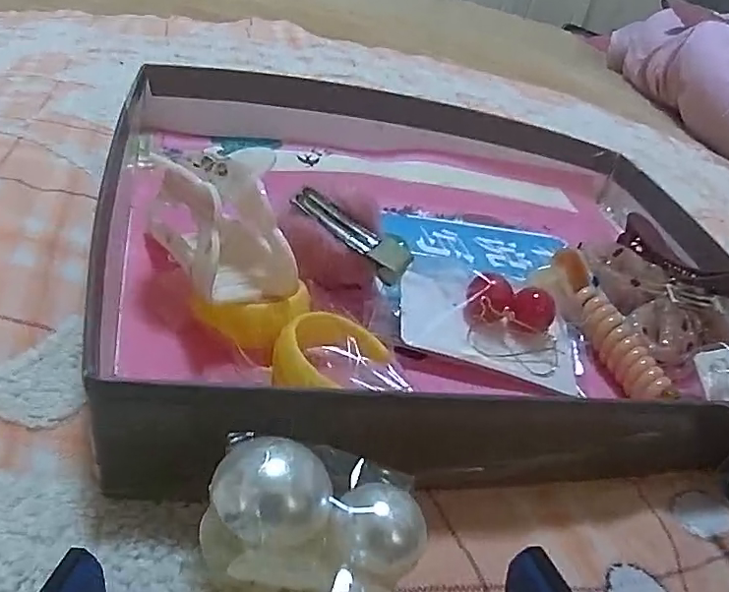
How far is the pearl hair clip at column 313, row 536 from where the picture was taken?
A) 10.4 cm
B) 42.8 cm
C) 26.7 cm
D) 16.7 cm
A
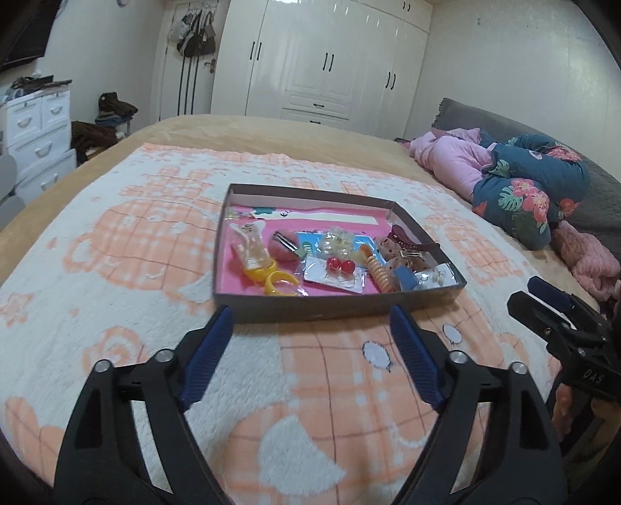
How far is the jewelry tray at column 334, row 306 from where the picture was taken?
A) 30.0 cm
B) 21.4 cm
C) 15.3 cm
B
